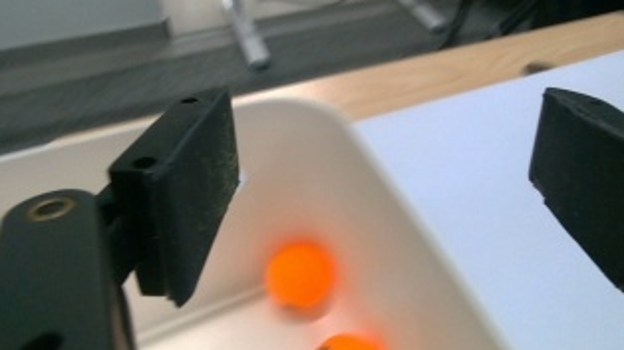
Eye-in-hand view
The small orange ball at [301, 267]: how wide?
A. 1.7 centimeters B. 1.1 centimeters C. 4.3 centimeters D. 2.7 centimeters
C.
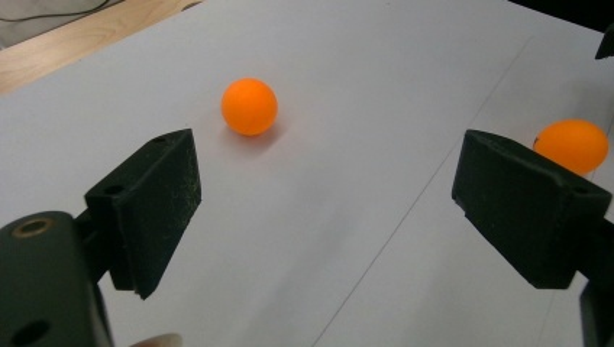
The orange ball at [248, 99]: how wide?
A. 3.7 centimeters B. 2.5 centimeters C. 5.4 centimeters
A.
